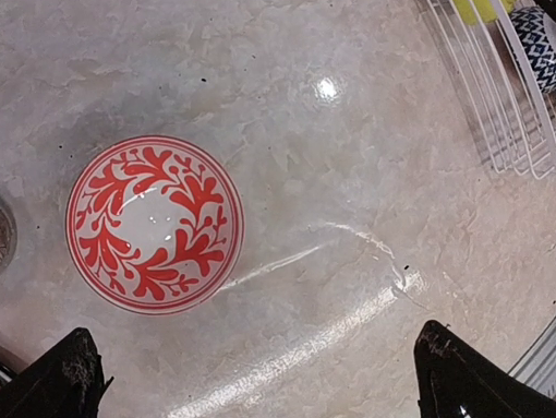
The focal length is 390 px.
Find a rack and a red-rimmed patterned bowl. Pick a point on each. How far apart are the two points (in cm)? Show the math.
Rack: at (548, 131), depth: about 26.1 cm
Red-rimmed patterned bowl: at (156, 221), depth: about 27.9 cm
Difference in the image plane: about 33.3 cm
Depth difference = 27.9 - 26.1 = 1.8 cm
Distance = sqrt(difference in the image plane^2 + depth difference^2) = sqrt(33.3^2 + 1.8^2) = 33.3 cm
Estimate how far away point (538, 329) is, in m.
0.367
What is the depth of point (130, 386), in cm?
26.5
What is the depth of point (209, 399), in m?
0.277
